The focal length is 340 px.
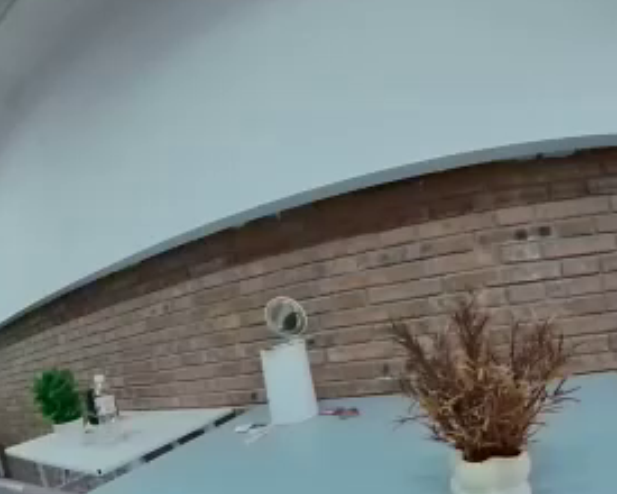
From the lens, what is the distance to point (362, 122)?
997mm

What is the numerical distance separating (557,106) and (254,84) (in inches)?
36.19

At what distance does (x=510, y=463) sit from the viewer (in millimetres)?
265

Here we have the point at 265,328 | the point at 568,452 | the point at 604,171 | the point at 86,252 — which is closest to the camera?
the point at 568,452

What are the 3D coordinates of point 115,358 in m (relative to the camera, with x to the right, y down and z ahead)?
(-0.958, 0.485, 1.504)

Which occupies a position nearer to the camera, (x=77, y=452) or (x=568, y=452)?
(x=568, y=452)

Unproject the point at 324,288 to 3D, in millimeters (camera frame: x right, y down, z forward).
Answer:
(50, 131, 1097)

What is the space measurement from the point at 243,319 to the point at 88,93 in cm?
144.6

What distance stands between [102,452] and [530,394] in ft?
3.620

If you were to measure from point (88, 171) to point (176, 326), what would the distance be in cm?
86.5

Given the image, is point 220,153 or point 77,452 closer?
point 77,452

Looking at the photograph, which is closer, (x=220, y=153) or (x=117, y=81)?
(x=220, y=153)

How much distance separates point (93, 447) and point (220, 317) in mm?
630

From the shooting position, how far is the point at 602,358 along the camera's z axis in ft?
2.324

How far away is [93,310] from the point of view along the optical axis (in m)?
1.608

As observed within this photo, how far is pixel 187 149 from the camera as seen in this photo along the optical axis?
1264 millimetres

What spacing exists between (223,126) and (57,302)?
1.459 metres

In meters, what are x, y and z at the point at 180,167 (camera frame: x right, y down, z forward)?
(-0.463, -0.302, 1.266)

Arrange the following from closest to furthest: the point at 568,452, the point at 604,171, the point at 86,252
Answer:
the point at 568,452, the point at 604,171, the point at 86,252

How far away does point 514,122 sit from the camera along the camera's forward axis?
0.823m

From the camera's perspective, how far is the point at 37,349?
1888mm

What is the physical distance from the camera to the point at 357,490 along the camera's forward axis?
39.6 cm

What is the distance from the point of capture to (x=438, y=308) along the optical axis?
935 millimetres
